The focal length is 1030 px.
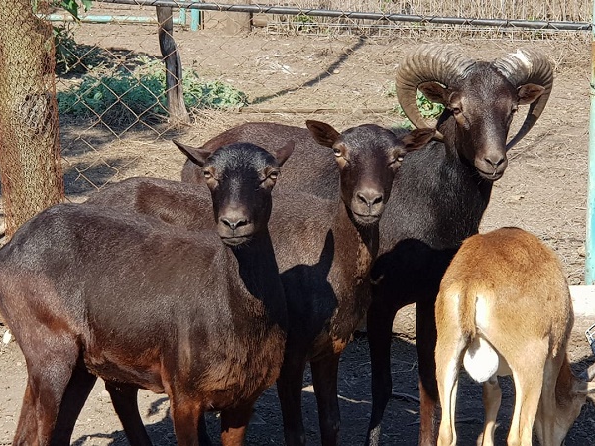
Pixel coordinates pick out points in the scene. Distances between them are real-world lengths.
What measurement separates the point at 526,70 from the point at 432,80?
65 cm

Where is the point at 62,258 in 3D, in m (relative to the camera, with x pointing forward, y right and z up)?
(5.99, -1.36, -0.20)

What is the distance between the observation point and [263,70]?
53.4ft

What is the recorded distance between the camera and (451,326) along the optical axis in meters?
5.70

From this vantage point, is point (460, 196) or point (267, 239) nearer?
point (267, 239)

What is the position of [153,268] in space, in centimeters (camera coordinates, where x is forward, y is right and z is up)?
(599, -84, -26)

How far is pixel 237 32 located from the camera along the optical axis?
1802 centimetres

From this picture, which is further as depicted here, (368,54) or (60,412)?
(368,54)

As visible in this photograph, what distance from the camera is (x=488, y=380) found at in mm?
6225

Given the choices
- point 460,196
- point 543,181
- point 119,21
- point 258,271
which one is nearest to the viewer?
point 258,271

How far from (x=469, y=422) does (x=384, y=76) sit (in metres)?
9.30

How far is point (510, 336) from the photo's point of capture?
223 inches

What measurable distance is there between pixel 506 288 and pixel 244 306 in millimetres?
1460

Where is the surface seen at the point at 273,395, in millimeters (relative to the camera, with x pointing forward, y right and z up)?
(7992, -188, -1339)

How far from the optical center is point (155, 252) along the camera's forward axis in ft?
19.9

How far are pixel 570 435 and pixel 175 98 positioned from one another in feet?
25.5

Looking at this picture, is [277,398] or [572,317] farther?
[277,398]

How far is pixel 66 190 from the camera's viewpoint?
11.7m

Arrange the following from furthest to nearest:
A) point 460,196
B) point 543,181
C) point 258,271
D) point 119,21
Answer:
point 119,21 → point 543,181 → point 460,196 → point 258,271

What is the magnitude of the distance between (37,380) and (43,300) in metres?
0.45

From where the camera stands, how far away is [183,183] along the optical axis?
23.8 ft

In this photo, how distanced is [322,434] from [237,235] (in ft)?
6.40

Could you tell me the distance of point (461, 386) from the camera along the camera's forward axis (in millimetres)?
8036
